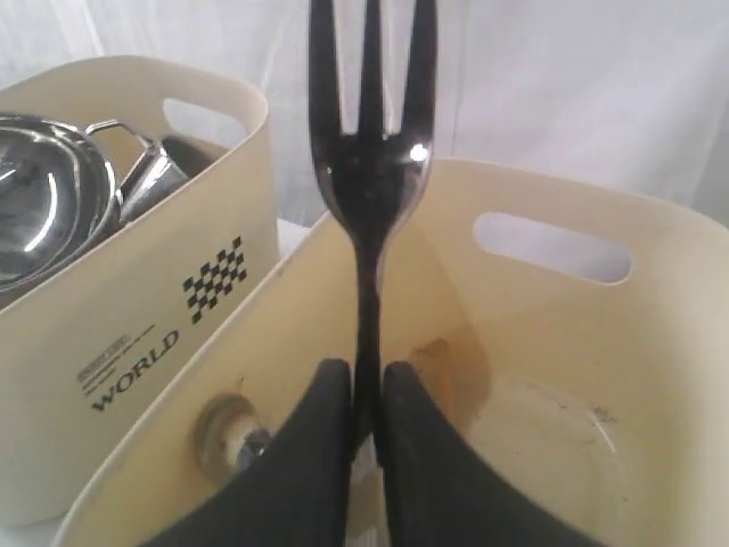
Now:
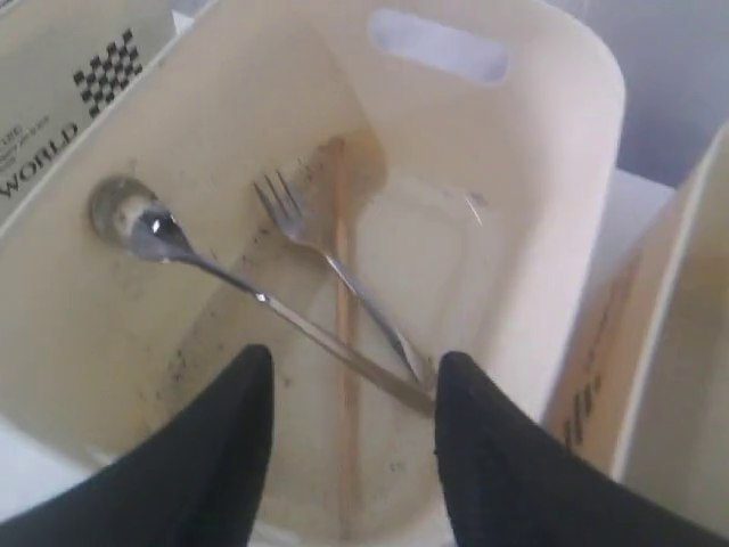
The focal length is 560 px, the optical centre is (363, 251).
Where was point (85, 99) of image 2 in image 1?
[191, 305]
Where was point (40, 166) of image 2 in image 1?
[137, 377]
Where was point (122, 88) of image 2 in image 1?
[226, 292]
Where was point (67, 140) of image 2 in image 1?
[167, 348]
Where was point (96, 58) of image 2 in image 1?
[206, 265]
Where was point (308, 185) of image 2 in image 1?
hidden
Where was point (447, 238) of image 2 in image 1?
[572, 460]
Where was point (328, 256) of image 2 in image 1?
hidden
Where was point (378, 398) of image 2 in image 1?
out of view
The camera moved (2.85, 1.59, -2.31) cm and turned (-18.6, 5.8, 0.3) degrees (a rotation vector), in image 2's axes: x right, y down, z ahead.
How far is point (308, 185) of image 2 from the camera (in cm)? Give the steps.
Match in image 1: hidden, so can't triangulate
Estimated depth ≈ 39.1 cm
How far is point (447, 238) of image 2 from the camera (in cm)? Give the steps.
Match in image 1: (572, 460)
Lens distortion: small
Corrected for the turn = (572, 460) rotated by (18.6, -5.8, -0.3) degrees = (499, 265)
Disparity in x = 499 − 447 = 52 px
Pixels from centre = 499 − 363 = 136 px
Depth = (focal length × move right − pixels from centre × move ahead) / disparity = (560 × 2.85 − 136 × (-2.31)) / 52 = (1596 − (-314.16)) / 52 = 1910.16 / 52 = 36.7 cm
